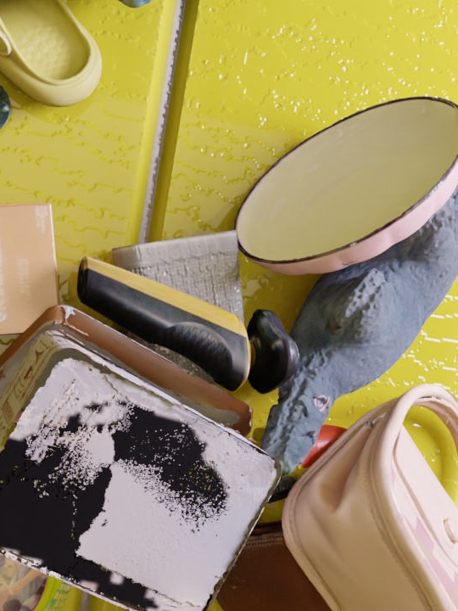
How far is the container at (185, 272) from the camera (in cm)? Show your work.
Edges: (207, 233), (207, 380)
Physical span ≈ 11.6 cm
Span in pixels = 380 - 233 = 147 px
Focal length ≈ 780 px
Depth = focal length × physical span / span in pixels = 780 × 11.6 / 147 = 61.6 cm
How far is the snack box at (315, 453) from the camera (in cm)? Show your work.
Edges: (340, 426), (268, 507)
Physical span ≈ 9.0 cm
Span in pixels = √((340 - 268)² + (507 - 426)²) = 108 px
Depth = focal length × physical span / span in pixels = 780 × 9.0 / 108 = 65.0 cm
